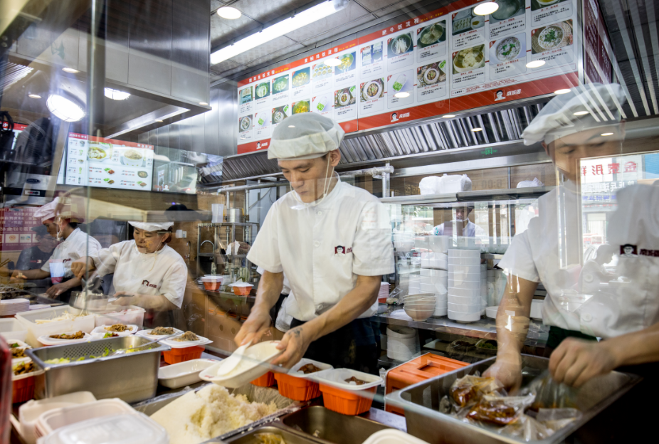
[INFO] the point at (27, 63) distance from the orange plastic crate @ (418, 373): 2.07 m.
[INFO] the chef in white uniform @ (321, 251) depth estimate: 1.41 m.
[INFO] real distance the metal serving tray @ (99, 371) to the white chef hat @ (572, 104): 1.40 m.
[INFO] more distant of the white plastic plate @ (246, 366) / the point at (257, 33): The point at (257, 33).
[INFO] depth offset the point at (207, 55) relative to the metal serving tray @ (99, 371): 0.75 m.
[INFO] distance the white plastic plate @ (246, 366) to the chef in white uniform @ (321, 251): 0.41 m.
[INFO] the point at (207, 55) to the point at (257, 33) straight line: 0.31 m.
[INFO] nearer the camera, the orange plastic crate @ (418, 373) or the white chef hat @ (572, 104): The white chef hat.
